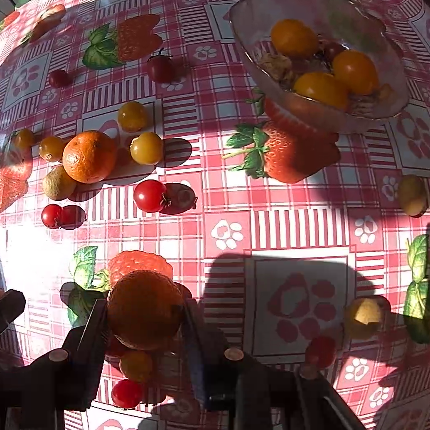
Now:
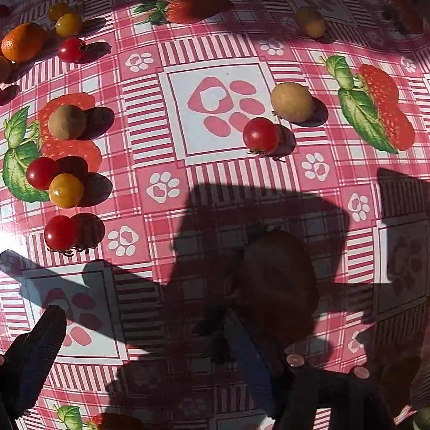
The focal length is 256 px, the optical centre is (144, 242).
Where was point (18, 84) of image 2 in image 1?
[83, 208]
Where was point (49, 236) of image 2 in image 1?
[117, 399]
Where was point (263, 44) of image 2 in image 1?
[358, 226]
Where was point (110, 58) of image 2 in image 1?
[195, 218]
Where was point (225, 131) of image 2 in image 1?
[293, 336]
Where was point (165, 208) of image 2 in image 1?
hidden
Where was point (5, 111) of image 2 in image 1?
[69, 237]
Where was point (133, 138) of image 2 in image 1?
hidden
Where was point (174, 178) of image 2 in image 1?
hidden
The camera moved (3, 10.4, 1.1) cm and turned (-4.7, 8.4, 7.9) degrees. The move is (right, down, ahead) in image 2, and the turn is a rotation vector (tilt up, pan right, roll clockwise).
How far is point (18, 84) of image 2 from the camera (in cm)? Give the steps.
Match in image 1: (83, 208)
Lens distortion: too large to triangulate
Depth ≈ 17.0 cm
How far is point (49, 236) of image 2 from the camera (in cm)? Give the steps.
Match in image 1: (117, 399)
Lens distortion: too large to triangulate
Depth ≈ 14.9 cm
